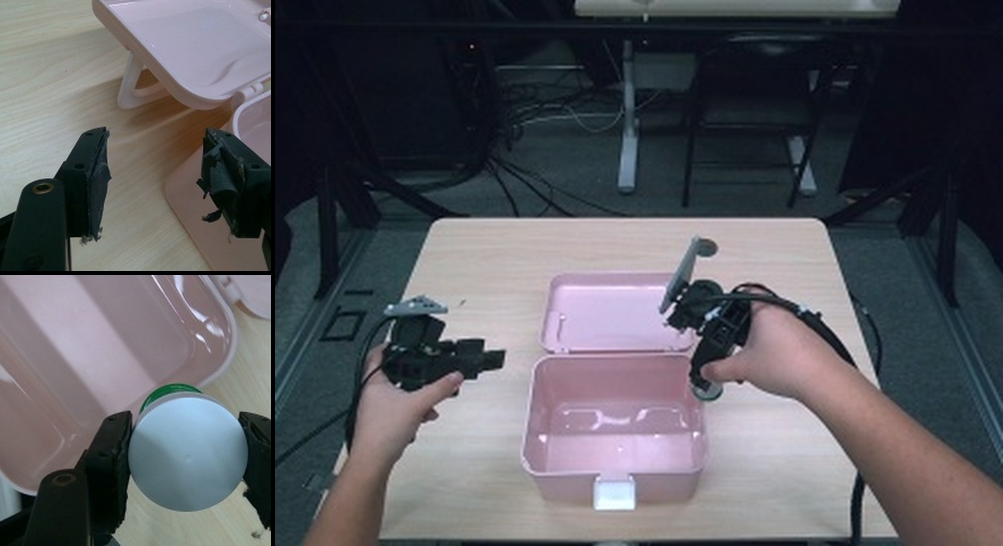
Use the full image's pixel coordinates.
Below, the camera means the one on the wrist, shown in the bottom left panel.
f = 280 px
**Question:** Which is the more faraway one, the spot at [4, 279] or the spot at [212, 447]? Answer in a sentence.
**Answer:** The spot at [4, 279] is further away.

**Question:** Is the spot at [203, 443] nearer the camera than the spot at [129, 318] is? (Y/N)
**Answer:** Y

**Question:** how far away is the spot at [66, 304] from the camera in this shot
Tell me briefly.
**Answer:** Roughly 26.8 centimeters from the viewpoint.

